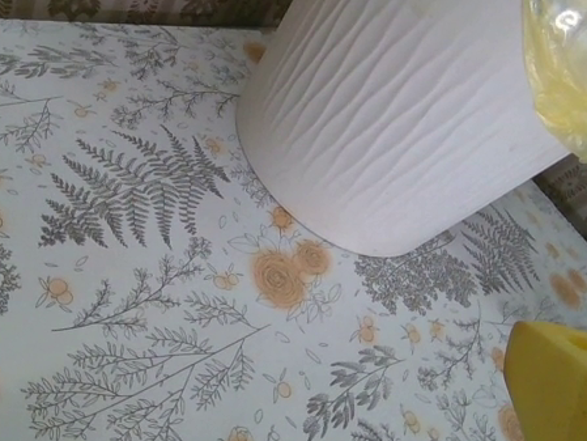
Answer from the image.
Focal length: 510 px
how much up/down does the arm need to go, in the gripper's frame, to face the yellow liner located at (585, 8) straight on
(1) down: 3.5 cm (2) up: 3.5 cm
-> (2) up: 3.5 cm
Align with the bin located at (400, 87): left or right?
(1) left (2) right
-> (2) right
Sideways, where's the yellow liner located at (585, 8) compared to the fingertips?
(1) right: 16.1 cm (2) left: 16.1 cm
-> (1) right: 16.1 cm
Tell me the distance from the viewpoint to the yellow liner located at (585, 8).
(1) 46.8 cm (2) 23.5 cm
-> (2) 23.5 cm
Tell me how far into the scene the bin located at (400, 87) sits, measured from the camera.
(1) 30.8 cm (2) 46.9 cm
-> (1) 30.8 cm
